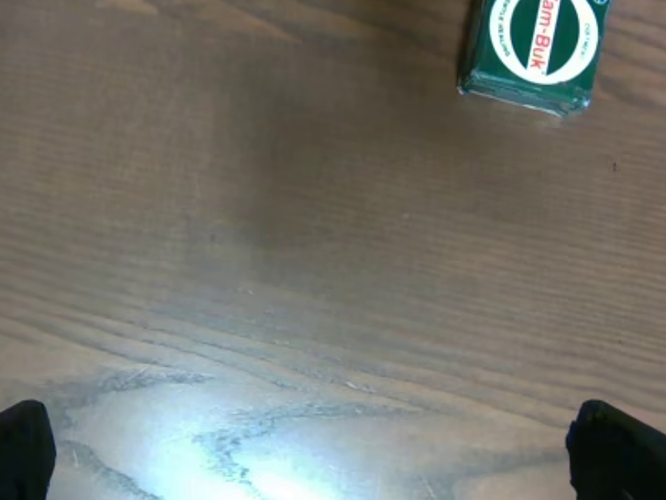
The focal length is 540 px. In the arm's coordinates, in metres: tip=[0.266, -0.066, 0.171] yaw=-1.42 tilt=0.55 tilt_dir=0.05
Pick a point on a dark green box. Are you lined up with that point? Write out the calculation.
Dark green box: at (528, 67)
Going straight down, the gripper lands at: (284, 339)
Offset right in the picture ≈ 0.119 m
Offset up in the picture ≈ 0.136 m
Picture right, in the arm's axes = (cos(yaw), sin(yaw)) = (cos(-1.42), sin(-1.42)) = (0.150, -0.989)
Picture up, in the arm's axes = (-sin(yaw), cos(yaw)) = (0.989, 0.150)
Move = offset right × picture right + offset up × picture up = 0.119 × (0.150, -0.989) + 0.136 × (0.989, 0.150) = (0.152, -0.097) m
Goal = tip + move = (0.266, -0.066) + (0.152, -0.097) = (0.418, -0.163) m
Length of the move = √(0.152² + (-0.097)²) = 0.180 m
Lined up (within 0.02 m)? 0.180 ≥ 0.02, so no
